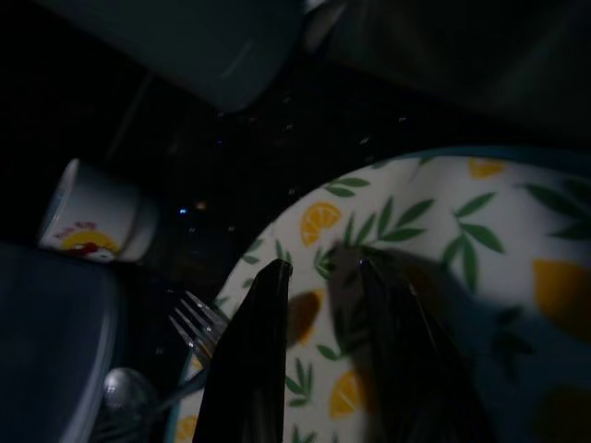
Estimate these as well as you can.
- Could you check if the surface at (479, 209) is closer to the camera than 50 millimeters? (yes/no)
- No
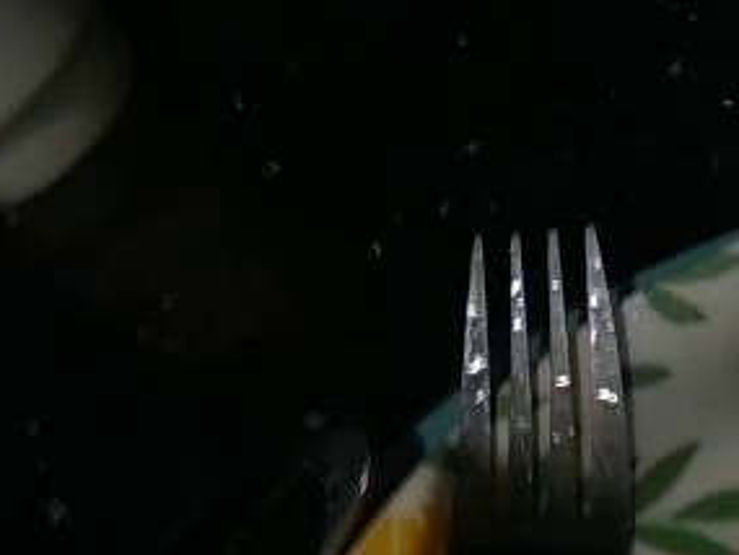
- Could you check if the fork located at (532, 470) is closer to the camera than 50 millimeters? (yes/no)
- No
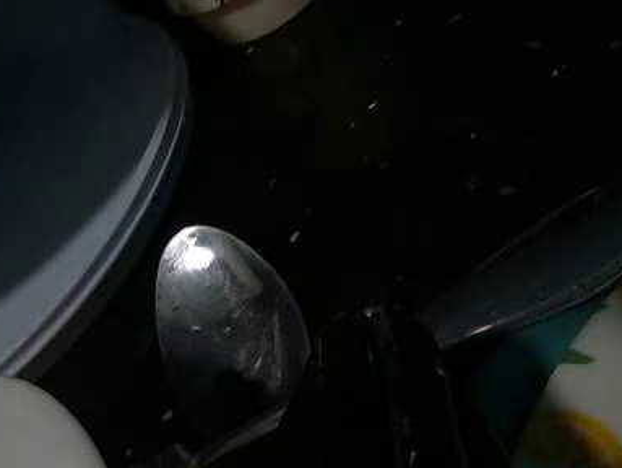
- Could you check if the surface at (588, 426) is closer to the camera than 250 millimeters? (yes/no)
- Yes
